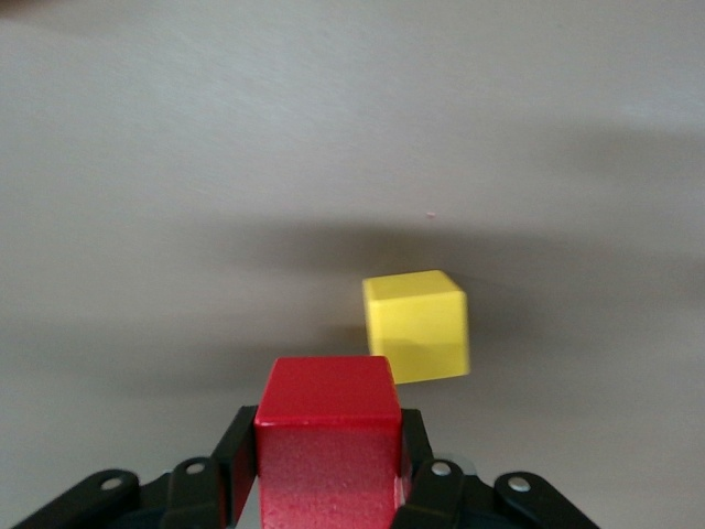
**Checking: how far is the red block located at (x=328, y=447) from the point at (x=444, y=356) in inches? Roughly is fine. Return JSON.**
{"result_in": 4}

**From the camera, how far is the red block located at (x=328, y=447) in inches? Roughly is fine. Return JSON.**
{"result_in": 6}

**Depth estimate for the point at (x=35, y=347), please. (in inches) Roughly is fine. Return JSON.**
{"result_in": 10}

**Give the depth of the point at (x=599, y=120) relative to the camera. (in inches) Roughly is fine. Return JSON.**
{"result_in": 10}

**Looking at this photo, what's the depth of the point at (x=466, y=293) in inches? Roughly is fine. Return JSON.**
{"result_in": 11}

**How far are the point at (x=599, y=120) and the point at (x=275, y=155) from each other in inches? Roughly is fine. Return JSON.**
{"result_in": 7}

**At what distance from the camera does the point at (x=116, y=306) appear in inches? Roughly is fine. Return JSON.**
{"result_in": 10}

